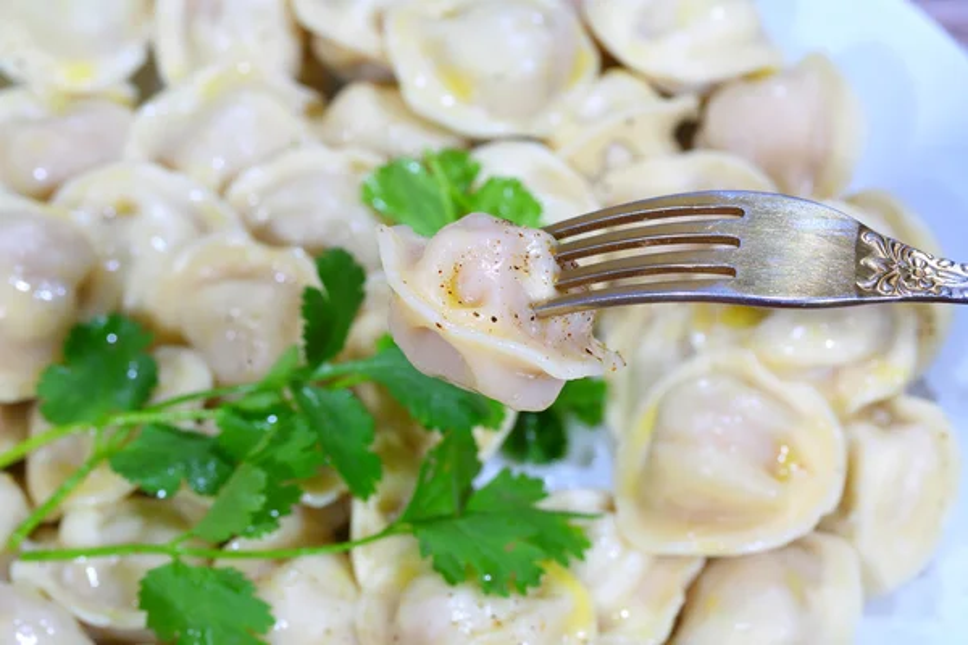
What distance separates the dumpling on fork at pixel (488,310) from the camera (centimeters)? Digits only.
20.3

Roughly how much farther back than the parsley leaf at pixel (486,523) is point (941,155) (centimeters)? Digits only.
4.1

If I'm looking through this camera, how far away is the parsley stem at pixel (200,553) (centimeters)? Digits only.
23.4

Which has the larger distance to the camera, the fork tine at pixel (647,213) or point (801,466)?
point (801,466)

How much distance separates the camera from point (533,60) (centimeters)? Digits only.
28.9

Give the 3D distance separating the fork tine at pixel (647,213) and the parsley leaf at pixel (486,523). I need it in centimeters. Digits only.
6.2

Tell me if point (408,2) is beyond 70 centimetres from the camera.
No.

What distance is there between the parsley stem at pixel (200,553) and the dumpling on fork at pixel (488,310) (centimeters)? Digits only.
7.2

